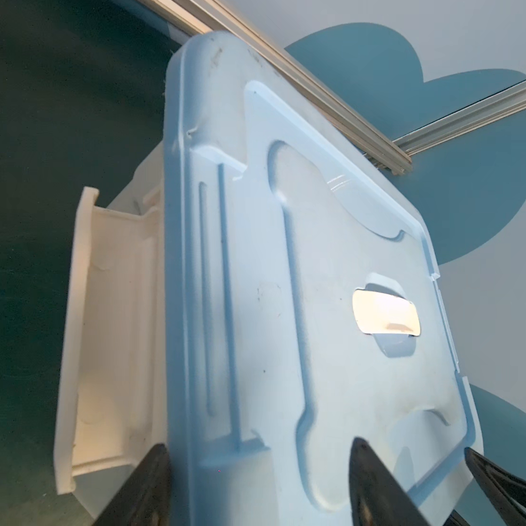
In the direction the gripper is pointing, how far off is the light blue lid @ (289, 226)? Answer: 0.088 metres
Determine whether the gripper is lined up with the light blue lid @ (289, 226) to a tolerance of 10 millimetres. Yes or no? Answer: no
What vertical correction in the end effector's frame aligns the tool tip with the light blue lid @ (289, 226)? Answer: up by 0.028 metres
